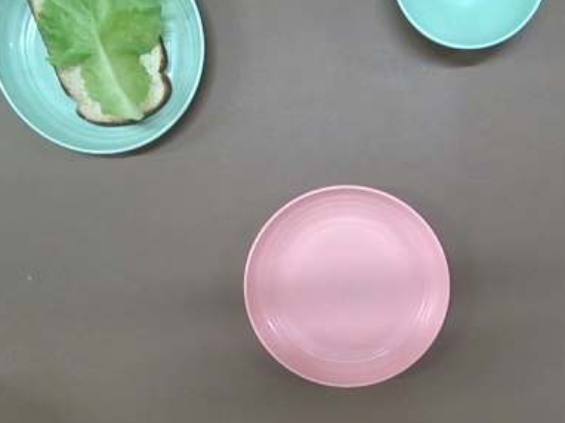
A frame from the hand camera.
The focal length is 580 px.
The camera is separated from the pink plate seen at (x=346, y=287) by 568 millimetres.
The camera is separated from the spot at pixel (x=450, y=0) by 525 millimetres.
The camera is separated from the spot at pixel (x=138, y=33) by 555 millimetres.
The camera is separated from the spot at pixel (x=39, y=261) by 611 millimetres.
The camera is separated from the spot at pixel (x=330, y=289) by 570 millimetres.
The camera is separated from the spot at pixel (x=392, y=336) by 562 millimetres.
